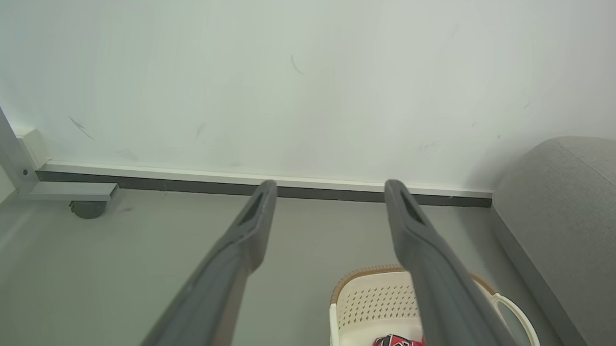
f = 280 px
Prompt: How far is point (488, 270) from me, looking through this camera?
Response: about 63.6 centimeters

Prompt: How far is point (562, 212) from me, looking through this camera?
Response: about 48.2 centimeters

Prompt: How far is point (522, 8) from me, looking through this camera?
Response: about 48.9 centimeters

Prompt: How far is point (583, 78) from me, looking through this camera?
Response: about 58.0 centimeters

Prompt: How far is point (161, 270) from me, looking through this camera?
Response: about 55.3 centimeters

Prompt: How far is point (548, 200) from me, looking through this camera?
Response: about 51.4 centimeters

